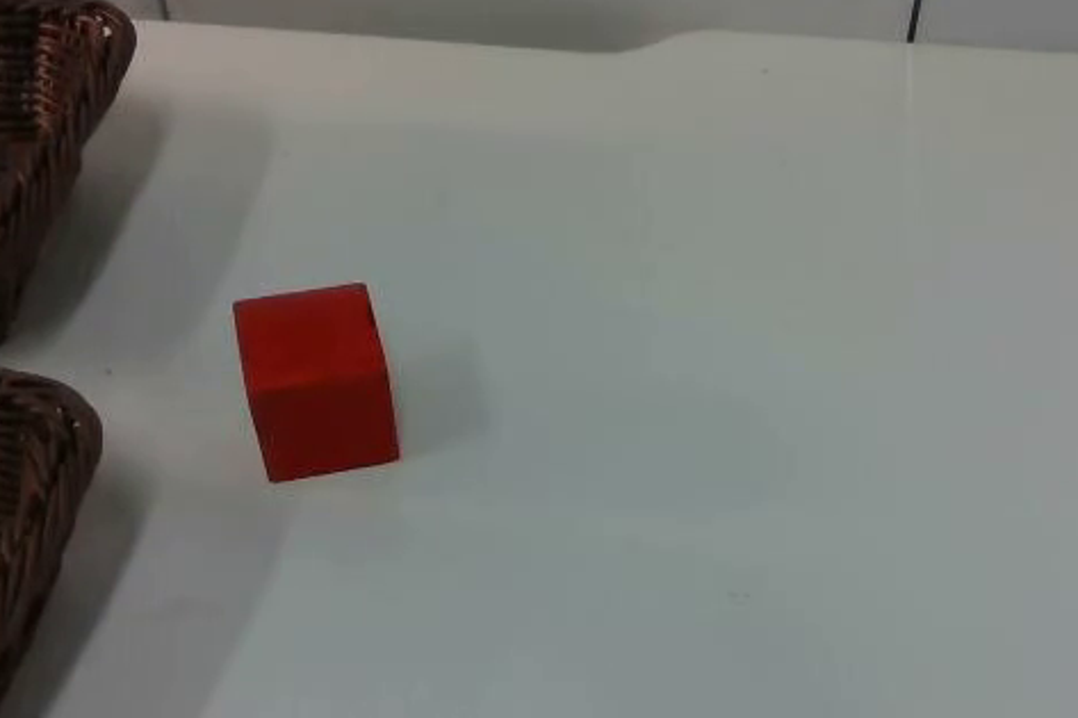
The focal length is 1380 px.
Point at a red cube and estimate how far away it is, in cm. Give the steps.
Pixel: (315, 379)
Edge pixels: (302, 292), (332, 472)
Apparent size = sqrt((332 - 302)**2 + (472 - 292)**2) = 182 px
Real size ~ 6.7 cm
Distance = focal length * real size / apparent size = 1380 * 6.7 / 182 = 50.8 cm
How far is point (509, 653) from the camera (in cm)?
46.8
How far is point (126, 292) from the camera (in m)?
0.585
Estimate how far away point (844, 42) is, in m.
0.723
